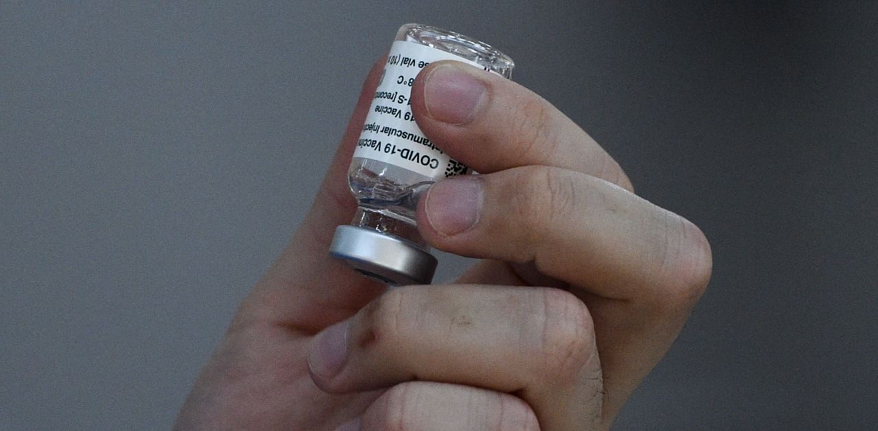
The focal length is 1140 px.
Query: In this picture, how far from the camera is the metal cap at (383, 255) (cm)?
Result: 21 cm
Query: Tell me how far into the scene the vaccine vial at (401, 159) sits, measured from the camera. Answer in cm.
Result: 20 cm
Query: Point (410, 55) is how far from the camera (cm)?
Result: 21 cm
